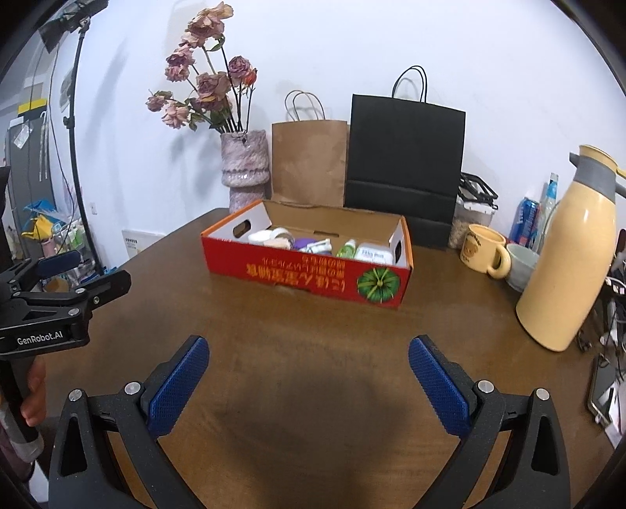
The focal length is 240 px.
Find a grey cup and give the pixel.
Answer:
(522,264)

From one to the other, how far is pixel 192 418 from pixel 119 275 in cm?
14.8

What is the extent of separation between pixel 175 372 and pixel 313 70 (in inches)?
26.89

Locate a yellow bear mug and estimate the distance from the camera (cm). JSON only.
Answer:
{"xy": [483, 251], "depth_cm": 39.6}

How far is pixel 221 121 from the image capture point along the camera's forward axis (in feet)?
1.67

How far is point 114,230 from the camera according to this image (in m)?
1.04

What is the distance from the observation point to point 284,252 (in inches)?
12.89

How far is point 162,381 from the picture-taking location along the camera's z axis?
0.07 metres

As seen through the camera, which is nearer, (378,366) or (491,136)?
(378,366)

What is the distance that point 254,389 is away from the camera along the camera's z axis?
0.21 meters

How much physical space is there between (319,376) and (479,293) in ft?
1.07

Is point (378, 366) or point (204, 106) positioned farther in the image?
point (204, 106)

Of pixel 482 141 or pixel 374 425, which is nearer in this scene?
pixel 374 425

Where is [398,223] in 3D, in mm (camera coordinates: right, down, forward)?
(186, -87, 474)

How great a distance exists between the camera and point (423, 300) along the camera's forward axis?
1.122ft

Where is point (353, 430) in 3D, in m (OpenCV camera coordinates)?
(0.039, 0.149, 0.177)

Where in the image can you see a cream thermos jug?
[567,255]

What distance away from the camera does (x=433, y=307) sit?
0.33m

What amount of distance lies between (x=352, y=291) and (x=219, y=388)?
0.698 ft

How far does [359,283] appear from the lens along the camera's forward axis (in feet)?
1.05
